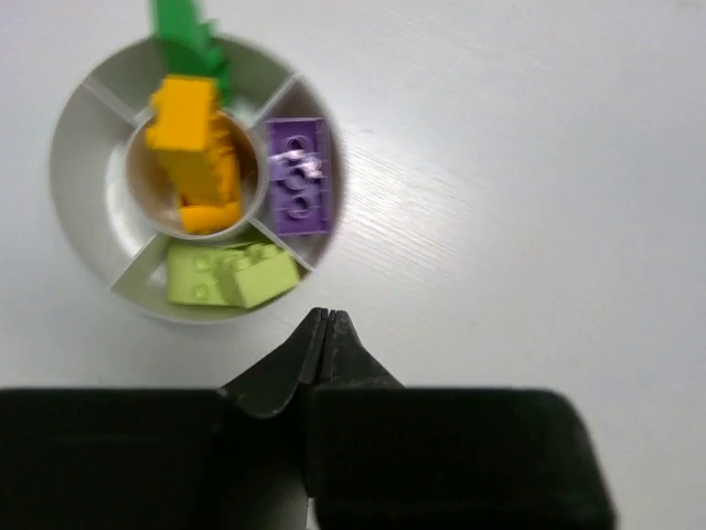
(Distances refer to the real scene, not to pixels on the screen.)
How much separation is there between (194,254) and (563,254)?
0.29 metres

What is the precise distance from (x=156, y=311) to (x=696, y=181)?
0.45 metres

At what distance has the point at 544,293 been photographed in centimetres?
35.9

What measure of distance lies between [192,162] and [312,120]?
8.3cm

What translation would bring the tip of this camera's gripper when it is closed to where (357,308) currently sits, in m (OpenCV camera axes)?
(0.016, 0.013, 0.185)

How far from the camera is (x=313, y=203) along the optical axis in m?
0.24

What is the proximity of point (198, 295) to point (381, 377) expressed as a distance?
0.17 meters

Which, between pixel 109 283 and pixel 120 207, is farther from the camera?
pixel 120 207

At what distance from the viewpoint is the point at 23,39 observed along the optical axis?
0.945 ft

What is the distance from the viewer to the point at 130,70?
0.729ft

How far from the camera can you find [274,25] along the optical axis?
0.31 meters

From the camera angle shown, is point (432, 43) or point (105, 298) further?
point (432, 43)

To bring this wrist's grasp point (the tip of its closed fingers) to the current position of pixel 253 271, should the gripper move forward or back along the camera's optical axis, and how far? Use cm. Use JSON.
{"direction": "forward", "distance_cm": 6.9}

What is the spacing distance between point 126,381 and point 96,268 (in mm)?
124

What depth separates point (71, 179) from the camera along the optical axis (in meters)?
0.23

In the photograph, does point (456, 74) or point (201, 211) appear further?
point (456, 74)

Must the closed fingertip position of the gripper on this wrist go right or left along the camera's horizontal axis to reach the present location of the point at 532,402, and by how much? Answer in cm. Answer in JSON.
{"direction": "right", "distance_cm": 2.0}

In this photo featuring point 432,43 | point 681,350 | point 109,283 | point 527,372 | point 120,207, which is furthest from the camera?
point 681,350

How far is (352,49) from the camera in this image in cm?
32.4

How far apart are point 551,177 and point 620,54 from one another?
0.12 m

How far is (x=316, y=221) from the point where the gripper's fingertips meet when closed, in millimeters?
103

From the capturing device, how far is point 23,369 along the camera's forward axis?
298mm

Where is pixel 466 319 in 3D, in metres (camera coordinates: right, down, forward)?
(0.098, 0.040, 0.349)

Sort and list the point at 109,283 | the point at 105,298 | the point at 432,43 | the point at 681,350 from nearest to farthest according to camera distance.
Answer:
the point at 109,283, the point at 105,298, the point at 432,43, the point at 681,350

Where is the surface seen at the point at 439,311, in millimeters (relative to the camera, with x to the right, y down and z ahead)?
(76, 34, 345)

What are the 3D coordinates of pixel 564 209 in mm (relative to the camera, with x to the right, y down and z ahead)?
(183, -50, 359)

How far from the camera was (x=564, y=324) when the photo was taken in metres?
0.36
